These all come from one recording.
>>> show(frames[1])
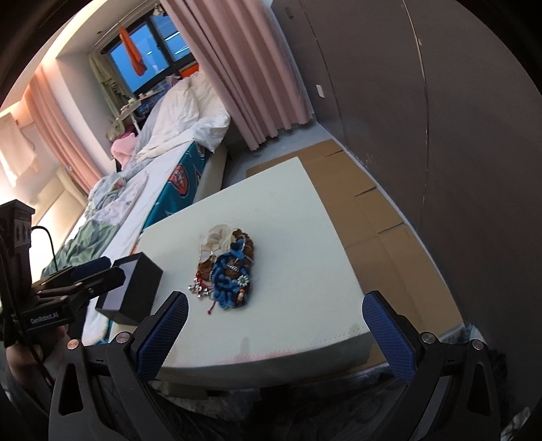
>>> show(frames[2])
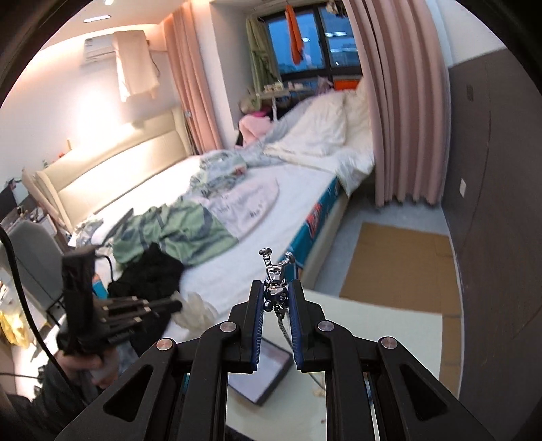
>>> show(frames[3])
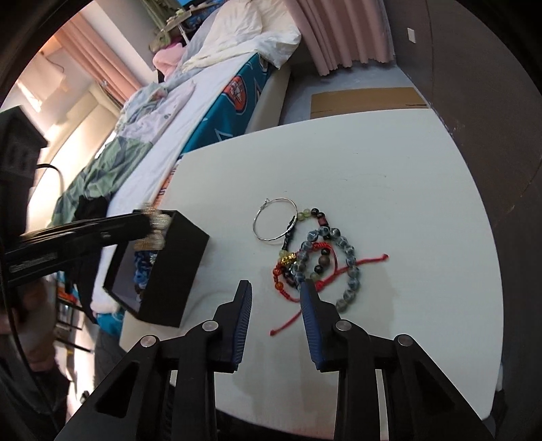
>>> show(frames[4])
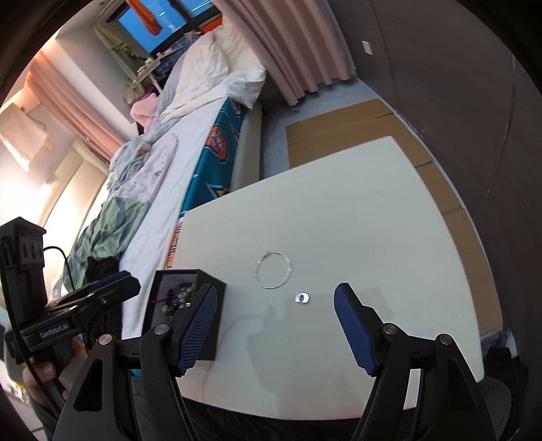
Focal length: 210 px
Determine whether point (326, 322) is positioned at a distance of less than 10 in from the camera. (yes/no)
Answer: yes
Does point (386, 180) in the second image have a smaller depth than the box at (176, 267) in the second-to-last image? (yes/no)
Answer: no
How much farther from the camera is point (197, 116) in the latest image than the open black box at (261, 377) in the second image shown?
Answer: 23.5 in
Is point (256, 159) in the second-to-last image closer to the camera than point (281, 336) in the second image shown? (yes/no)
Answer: yes
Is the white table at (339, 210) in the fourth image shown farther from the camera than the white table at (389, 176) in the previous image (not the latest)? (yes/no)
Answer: yes
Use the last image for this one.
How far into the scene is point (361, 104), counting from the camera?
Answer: ~42.3 in
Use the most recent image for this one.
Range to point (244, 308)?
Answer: ~10.2 in
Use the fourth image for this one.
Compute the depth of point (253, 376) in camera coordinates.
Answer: ~8.0 in
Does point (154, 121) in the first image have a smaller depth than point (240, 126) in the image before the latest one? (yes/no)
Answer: no
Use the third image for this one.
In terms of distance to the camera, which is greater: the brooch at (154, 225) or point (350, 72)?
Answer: point (350, 72)
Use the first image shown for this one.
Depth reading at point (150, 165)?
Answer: ~45.5 in
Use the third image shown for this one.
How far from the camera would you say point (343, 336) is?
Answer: ~2.8 in
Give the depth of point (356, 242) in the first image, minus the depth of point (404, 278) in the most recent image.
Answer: 22.5 in
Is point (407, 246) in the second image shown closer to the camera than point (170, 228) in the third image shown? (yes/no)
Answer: no
